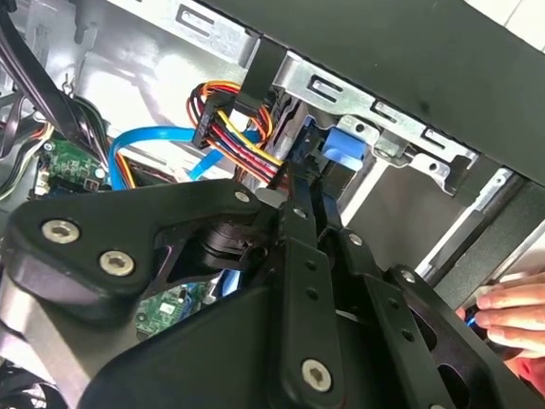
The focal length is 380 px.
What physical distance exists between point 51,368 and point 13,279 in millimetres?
17

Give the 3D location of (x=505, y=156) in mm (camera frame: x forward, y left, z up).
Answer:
(135, -85, 18)

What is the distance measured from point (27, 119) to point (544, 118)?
0.28 meters

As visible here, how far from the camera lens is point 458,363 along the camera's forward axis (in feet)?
0.31

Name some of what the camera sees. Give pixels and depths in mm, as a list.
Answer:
- disk (330, 156): 151 mm

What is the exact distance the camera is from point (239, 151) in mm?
154

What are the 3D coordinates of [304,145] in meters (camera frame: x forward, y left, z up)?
(0.160, -0.014, 0.025)

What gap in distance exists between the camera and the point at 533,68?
0.12 meters

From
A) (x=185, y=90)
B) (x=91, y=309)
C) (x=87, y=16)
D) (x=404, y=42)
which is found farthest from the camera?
(x=185, y=90)

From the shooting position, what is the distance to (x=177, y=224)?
88mm

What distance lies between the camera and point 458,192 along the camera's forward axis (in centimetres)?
14.8

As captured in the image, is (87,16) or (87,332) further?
(87,16)

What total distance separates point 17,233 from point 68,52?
0.20 metres

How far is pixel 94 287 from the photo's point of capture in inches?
2.51

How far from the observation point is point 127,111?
303mm

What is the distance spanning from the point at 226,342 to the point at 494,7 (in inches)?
12.14

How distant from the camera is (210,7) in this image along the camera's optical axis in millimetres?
116

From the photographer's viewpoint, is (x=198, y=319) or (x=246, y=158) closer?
(x=198, y=319)
